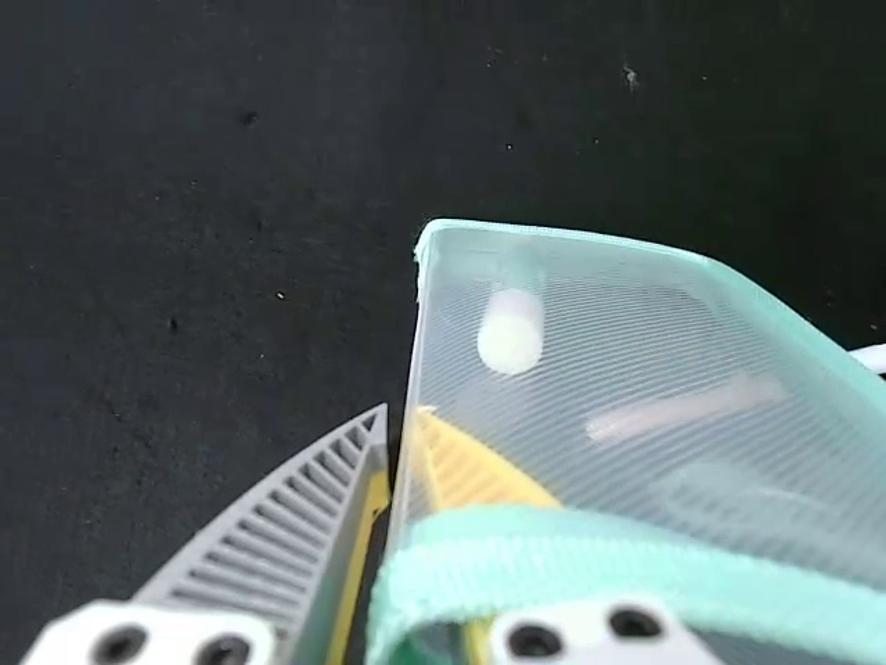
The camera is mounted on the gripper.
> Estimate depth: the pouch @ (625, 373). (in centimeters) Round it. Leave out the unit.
20
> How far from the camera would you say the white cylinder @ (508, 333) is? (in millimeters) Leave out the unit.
210
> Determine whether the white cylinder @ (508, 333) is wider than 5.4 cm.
No
